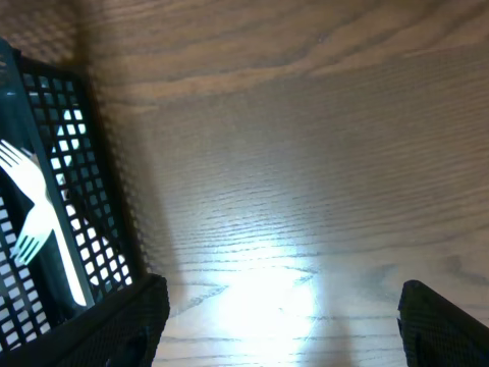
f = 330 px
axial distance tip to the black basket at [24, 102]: 0.151 m
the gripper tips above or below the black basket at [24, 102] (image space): below
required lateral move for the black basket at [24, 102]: left
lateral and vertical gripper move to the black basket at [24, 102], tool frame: 0.175 m left; 0.028 m up
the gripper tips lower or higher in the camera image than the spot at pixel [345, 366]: higher
